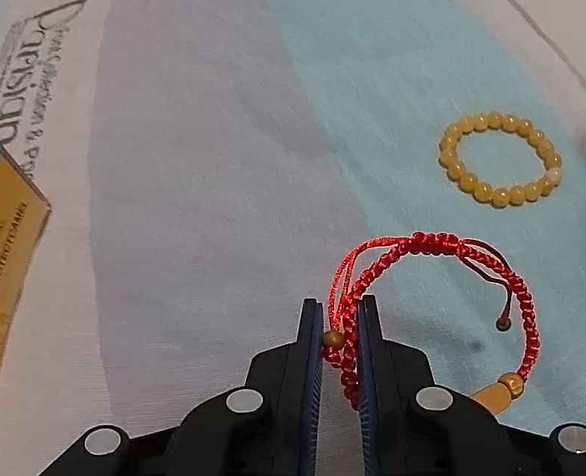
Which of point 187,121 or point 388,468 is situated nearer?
point 388,468

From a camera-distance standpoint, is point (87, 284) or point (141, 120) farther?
point (141, 120)

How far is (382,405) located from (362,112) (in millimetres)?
215

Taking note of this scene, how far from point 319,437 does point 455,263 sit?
10.4cm

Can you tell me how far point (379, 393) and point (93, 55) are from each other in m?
0.351

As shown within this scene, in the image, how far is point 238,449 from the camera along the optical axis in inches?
2.82

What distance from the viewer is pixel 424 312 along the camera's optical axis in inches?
8.00

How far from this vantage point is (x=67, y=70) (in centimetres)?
32.2

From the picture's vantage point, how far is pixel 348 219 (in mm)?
230

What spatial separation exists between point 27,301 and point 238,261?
0.124 m

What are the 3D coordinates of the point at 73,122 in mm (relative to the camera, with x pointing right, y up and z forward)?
(-156, 77, 288)

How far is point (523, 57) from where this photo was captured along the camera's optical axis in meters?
0.277

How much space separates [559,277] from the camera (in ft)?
0.663

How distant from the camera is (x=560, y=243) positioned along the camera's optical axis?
8.26 inches

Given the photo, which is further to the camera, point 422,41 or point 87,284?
point 422,41

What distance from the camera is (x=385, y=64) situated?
28.4cm

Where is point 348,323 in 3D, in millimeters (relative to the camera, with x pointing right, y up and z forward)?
(15, -23, 123)
